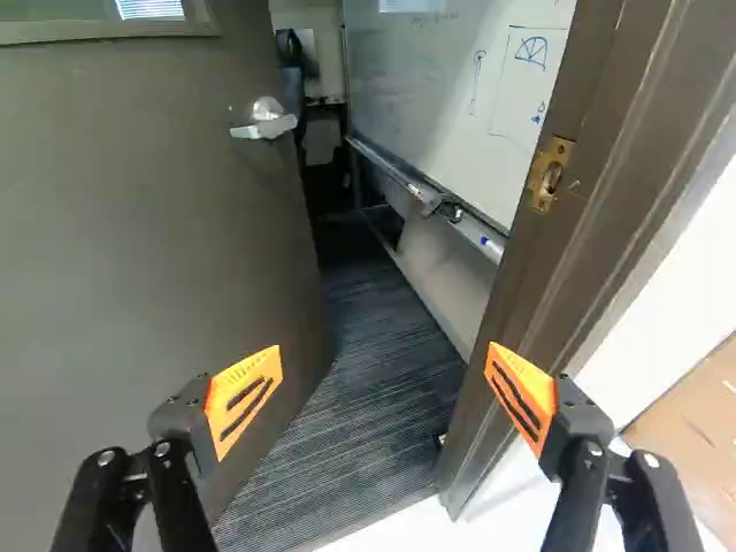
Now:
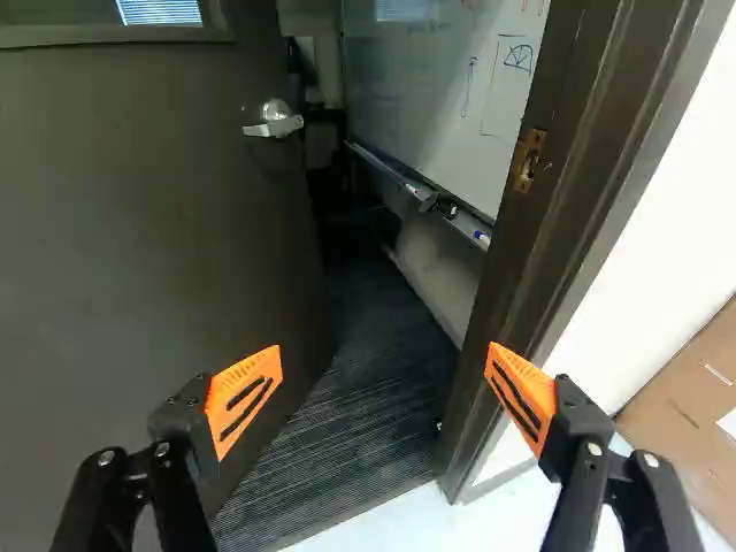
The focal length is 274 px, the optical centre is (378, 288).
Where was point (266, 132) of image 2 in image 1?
[255, 134]
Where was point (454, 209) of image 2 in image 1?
[459, 212]
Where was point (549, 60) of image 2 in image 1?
[579, 57]
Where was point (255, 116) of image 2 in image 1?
[245, 116]
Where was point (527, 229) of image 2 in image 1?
[546, 253]
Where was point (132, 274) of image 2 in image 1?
[112, 290]
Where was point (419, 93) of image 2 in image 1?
[422, 89]
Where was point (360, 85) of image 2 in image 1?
[361, 80]
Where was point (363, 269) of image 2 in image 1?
[365, 270]
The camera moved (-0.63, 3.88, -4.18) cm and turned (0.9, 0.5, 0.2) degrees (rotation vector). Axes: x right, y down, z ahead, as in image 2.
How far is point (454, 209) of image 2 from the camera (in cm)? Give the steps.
Same point in image 1: (459, 212)
Lens distortion: small
With the camera's turn undone = (459, 212) rotated by (-0.9, -0.5, -0.2) degrees = (456, 217)
Shift in y = 217 - 209 = 8 px, too small to triangulate
Estimated depth ~ 98.3 cm
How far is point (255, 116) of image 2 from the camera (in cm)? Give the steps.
Same point in image 1: (245, 116)
Lens distortion: small
With the camera's turn undone = (245, 116) rotated by (-0.9, -0.5, -0.2) degrees = (243, 122)
Shift in x = 243 - 255 = -12 px
Pixels from centre = 243 - 378 = -135 px
Depth = (focal length * move right - pixels from centre * move ahead) / shift = (274 * (-0.63) - (-135) * (-4.18)) / (-12) = (-172.62 - 564.3) / (-12) = -736.92 / (-12) = 61.4 cm
